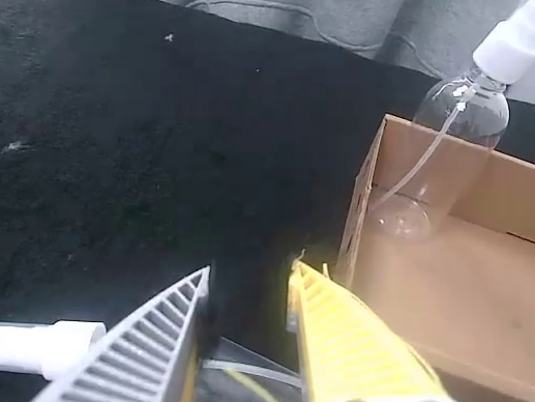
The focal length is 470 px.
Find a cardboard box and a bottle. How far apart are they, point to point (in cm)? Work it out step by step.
Cardboard box: at (500, 298), depth: about 27.0 cm
Bottle: at (458, 123), depth: about 23.3 cm
Gap across the image: about 10.2 cm
Depth gap = 27.0 - 23.3 = 3.7 cm
Distance = sqrt(gap across the image^2 + depth gap^2) = sqrt(10.2^2 + 3.7^2) = 10.9 cm
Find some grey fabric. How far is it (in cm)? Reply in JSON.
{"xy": [415, 9], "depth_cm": 60.5}
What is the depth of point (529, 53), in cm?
20.5
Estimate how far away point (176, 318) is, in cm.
10.8
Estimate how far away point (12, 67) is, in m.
0.351
